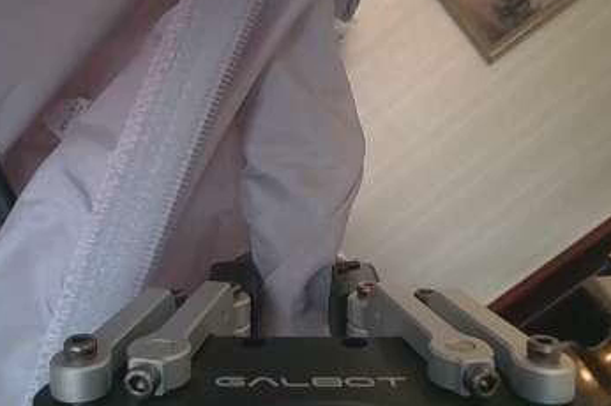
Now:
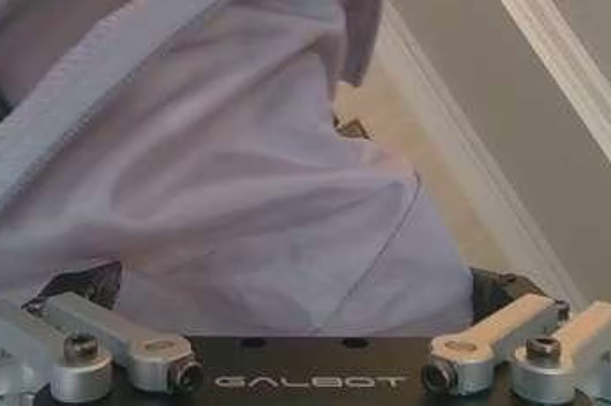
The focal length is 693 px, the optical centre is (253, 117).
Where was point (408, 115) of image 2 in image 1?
out of view
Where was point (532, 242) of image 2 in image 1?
out of view
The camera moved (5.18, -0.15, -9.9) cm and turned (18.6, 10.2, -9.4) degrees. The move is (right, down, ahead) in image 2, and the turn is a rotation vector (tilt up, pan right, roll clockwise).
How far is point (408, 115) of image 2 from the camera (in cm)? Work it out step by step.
In image 1: out of view, so can't triangulate
Depth ≈ 371.9 cm
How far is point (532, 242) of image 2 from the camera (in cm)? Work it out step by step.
In image 1: out of view, so can't triangulate
Depth ≈ 362.8 cm
